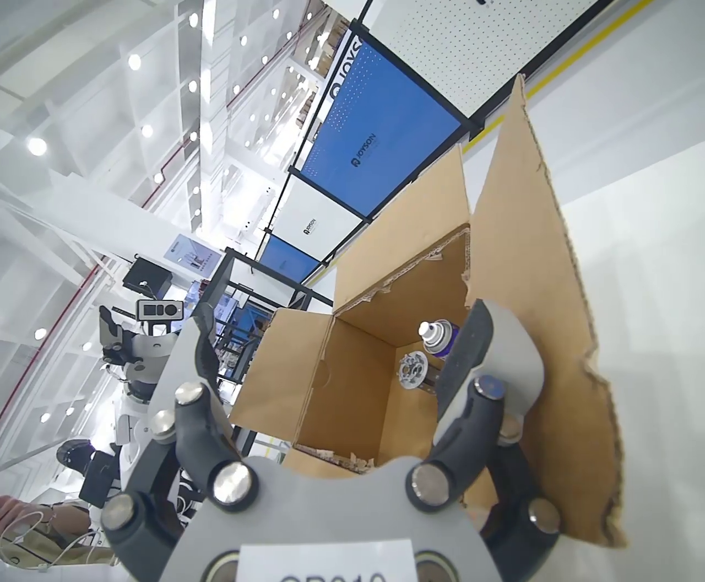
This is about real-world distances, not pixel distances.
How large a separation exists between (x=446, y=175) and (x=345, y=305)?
25.5cm

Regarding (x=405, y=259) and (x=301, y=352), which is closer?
(x=405, y=259)

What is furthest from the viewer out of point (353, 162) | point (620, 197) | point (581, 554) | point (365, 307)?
point (353, 162)

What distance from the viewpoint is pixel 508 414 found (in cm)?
7.6

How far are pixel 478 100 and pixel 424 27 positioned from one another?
0.633m

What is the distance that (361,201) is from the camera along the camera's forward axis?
9.650 feet

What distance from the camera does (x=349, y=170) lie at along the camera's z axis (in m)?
2.639

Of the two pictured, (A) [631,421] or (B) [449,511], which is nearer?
(B) [449,511]

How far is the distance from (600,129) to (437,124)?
1.238 metres

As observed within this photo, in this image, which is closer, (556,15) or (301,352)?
(301,352)

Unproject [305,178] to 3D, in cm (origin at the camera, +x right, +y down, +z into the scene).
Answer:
(-45.9, -117.0, 283.6)

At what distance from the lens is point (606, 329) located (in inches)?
9.77

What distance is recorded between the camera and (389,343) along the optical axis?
0.529 m

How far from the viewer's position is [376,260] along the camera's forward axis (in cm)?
40.4

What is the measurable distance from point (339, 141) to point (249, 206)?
395.8cm

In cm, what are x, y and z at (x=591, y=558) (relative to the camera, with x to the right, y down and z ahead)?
(19.1, 21.1, 18.0)

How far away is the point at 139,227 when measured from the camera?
3303mm

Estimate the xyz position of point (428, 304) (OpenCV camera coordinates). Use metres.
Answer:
(0.114, 0.025, 0.379)

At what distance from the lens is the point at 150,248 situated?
10.902 feet

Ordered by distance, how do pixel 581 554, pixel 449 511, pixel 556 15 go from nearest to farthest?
pixel 449 511
pixel 581 554
pixel 556 15

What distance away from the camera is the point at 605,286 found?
0.865 ft

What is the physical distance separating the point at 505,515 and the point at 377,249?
0.369 meters

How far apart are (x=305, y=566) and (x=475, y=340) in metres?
0.071
